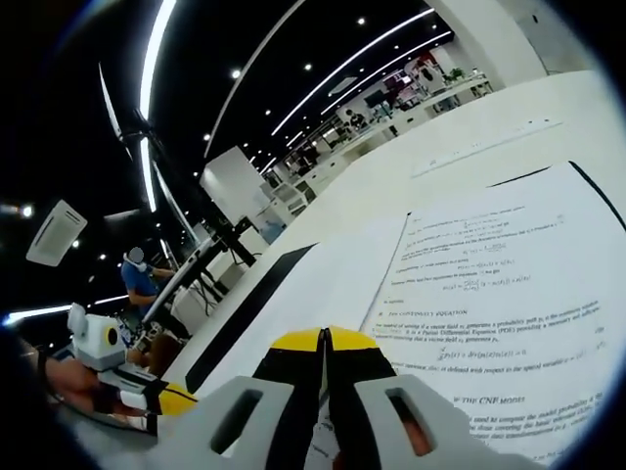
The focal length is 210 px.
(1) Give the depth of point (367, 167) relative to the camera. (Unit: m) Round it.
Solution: From the viewpoint of this photo, point (367, 167) is 0.62 m away.
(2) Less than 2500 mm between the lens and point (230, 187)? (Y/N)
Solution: N
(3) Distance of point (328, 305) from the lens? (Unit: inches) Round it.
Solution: Seen from the camera, point (328, 305) lies at a depth of 7 in.
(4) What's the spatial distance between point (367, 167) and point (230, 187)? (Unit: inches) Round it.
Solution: The vector from point (367, 167) to point (230, 187) has a length of 164 in.
